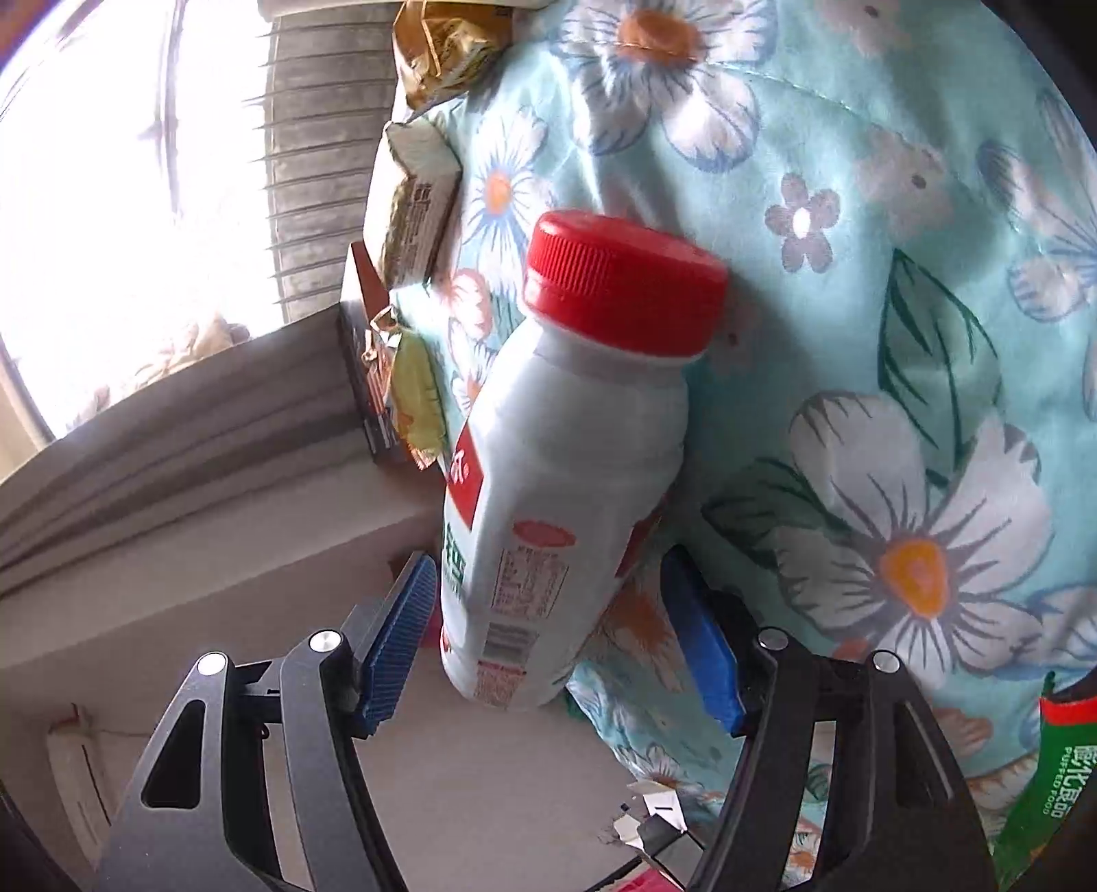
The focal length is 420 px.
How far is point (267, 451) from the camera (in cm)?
105.6
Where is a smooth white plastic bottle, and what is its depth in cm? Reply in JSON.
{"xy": [565, 466], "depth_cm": 8.3}
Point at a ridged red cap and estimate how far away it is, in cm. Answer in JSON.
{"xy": [618, 283], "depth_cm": 6.4}
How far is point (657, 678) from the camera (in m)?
0.148
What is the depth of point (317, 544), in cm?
100.9
